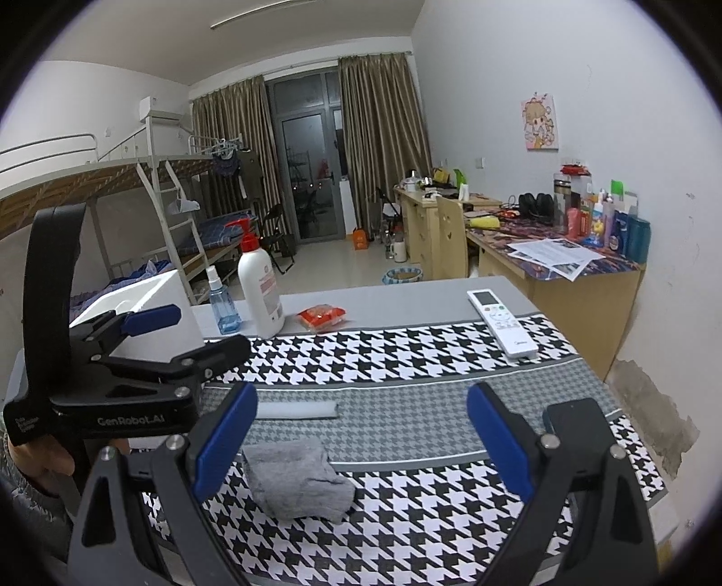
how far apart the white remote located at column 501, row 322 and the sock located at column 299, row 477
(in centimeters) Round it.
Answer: 33 centimeters
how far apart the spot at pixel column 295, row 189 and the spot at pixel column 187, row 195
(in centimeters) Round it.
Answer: 164 centimeters
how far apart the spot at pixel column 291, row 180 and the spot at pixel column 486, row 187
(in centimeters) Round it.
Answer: 284 centimeters
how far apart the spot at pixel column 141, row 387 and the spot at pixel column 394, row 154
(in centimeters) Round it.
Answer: 388 centimeters
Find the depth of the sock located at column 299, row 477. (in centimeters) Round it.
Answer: 21 centimeters
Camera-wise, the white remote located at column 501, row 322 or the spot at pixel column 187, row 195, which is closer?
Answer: The white remote located at column 501, row 322
